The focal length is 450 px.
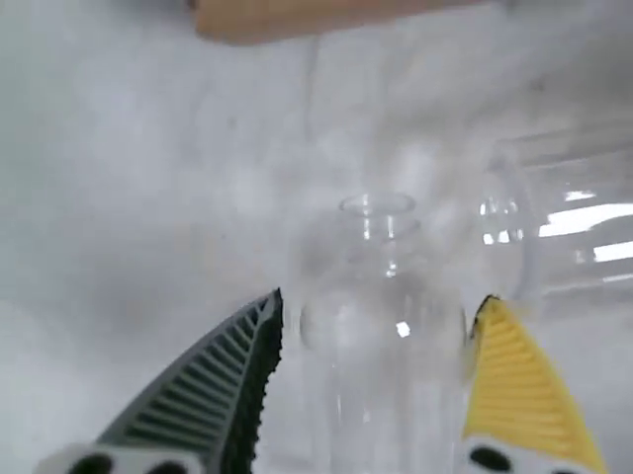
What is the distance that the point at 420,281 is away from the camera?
5.44 inches

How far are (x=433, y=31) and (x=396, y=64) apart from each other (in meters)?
0.01

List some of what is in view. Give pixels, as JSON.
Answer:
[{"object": "clear bottle", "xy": [381, 247]}]

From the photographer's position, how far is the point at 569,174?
0.422 feet

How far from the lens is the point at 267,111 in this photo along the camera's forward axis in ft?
0.40

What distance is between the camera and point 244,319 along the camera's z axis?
4.61 inches

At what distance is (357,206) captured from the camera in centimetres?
13.1

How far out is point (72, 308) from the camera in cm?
14.1

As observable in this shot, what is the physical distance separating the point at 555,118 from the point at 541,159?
0.01 metres

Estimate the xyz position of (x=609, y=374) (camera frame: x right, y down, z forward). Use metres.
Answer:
(0.098, 0.046, 0.150)

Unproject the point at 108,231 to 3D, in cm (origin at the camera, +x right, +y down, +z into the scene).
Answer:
(-6.2, -0.2, 13.3)

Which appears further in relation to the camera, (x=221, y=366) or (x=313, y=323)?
(x=313, y=323)

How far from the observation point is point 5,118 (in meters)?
0.12

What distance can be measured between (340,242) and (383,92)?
0.04 metres

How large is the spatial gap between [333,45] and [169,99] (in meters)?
0.05

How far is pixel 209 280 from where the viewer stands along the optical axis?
138 mm

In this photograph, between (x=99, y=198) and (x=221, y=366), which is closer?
(x=221, y=366)

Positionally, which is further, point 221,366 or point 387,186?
point 387,186
